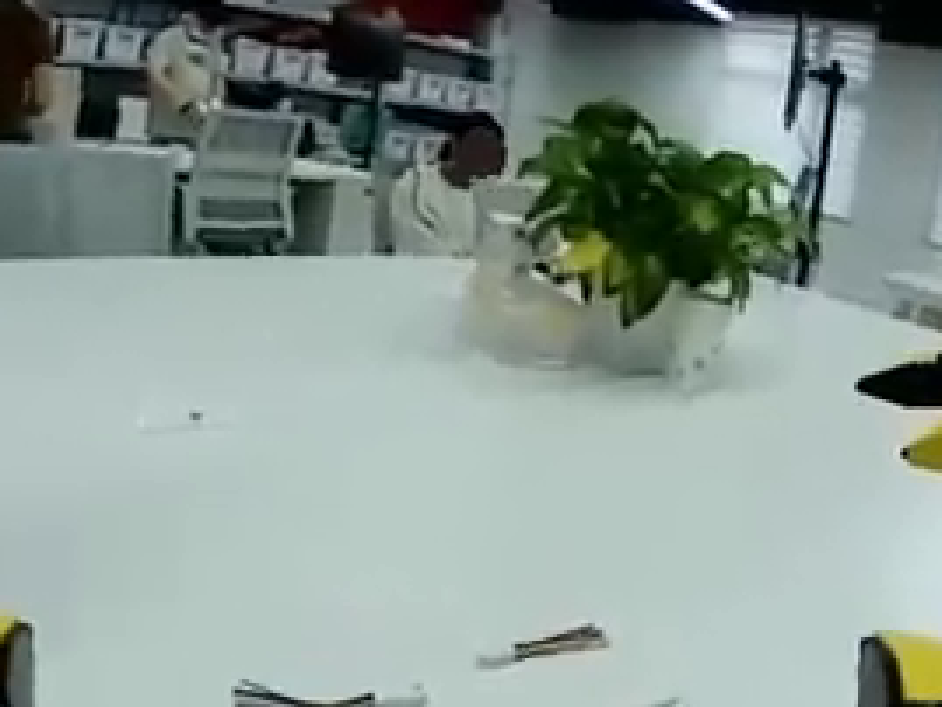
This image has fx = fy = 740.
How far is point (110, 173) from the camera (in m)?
1.244
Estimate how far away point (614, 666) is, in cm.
36.2
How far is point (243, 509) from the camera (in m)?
0.465
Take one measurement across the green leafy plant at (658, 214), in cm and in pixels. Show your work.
True span ~ 31.5 cm
Opposite edges: (553, 134), (750, 285)
Apparent span = sqrt((750 - 553)**2 + (285 - 134)**2) = 248 px
